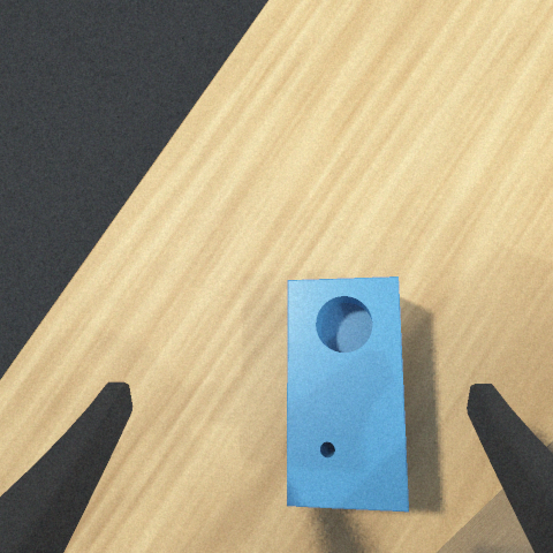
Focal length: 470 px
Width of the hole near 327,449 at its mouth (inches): 0.2
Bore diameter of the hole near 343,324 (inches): 0.8
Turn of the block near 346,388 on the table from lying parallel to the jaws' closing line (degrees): 90
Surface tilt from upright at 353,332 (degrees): 90
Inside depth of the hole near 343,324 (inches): 0.7
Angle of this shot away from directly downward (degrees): 17
